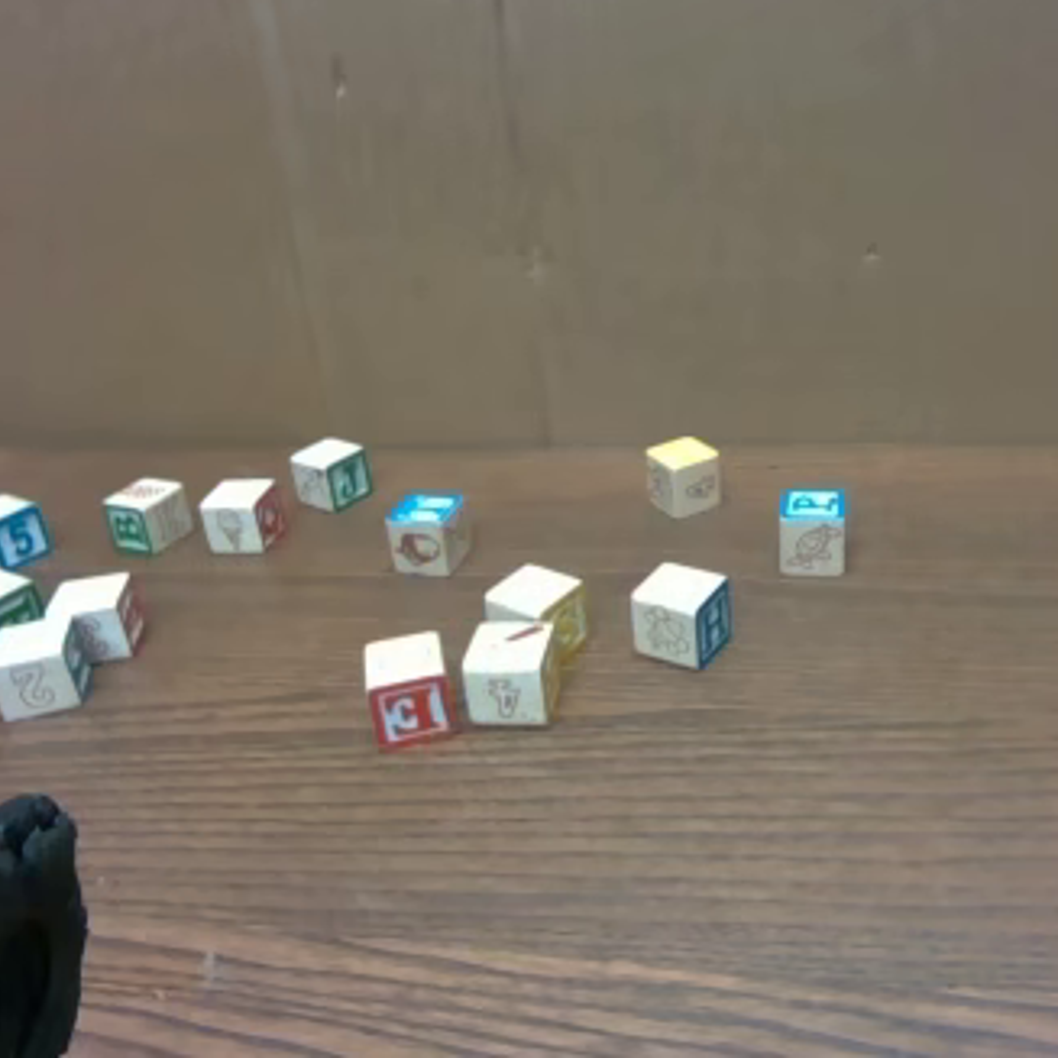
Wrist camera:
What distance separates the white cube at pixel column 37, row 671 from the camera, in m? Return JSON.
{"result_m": 0.431}

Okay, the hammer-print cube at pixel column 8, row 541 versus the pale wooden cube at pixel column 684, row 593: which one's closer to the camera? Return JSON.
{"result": "pale wooden cube"}

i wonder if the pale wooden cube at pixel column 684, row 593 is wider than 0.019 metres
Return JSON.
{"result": true}

